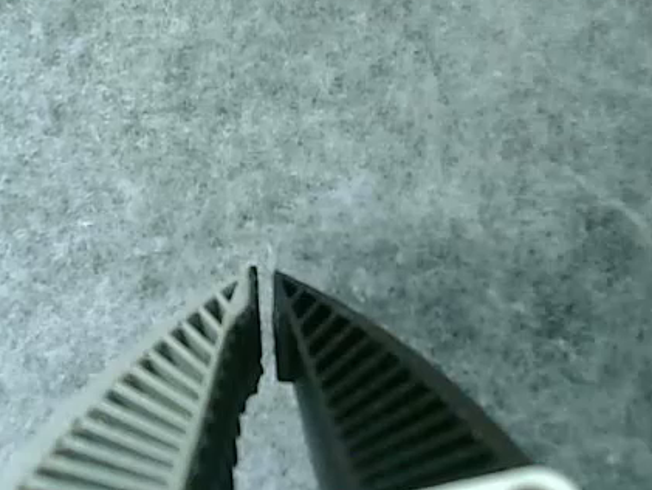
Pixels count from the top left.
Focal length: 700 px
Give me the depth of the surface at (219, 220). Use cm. 9.6 cm
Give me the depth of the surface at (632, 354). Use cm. 8.8 cm
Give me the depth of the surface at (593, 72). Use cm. 9.2 cm
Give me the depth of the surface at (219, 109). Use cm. 9.7 cm
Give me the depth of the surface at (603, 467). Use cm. 8.8 cm
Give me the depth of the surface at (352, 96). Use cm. 9.5 cm
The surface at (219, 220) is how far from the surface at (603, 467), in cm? 5.7 cm
